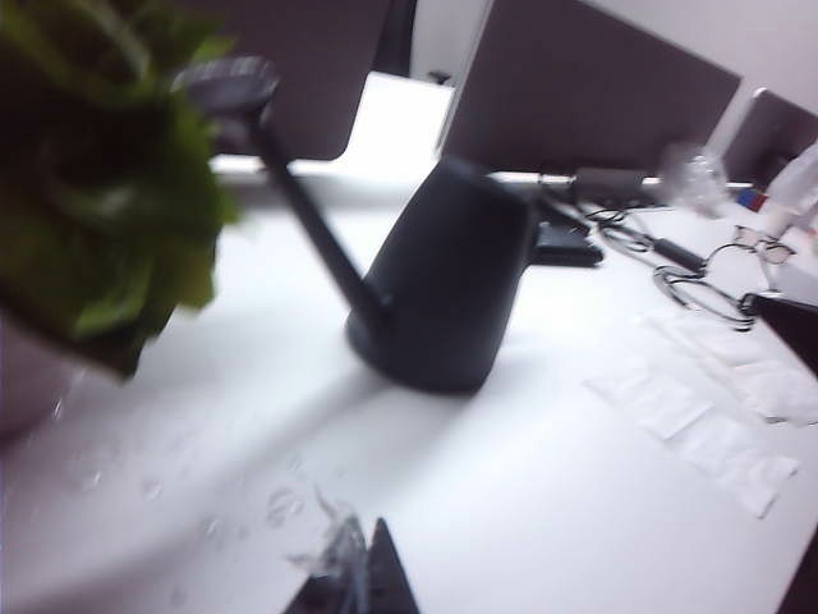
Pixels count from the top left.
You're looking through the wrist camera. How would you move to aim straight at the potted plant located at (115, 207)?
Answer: Translate 8.6 cm left and 1.9 cm up.
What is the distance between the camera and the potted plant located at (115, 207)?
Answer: The camera is 18.2 cm from the potted plant located at (115, 207).
